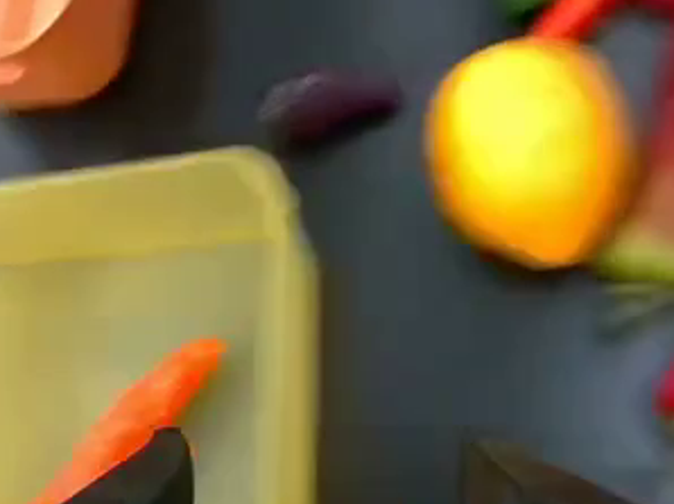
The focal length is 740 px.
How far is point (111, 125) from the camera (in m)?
0.342
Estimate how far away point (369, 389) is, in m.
0.275
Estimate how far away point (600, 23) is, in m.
0.273
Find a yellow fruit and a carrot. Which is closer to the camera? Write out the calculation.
Yellow fruit: at (528, 136), depth ≈ 22.3 cm
Carrot: at (150, 405), depth ≈ 27.8 cm
Comparison: 22.3 < 27.8
Closer: yellow fruit
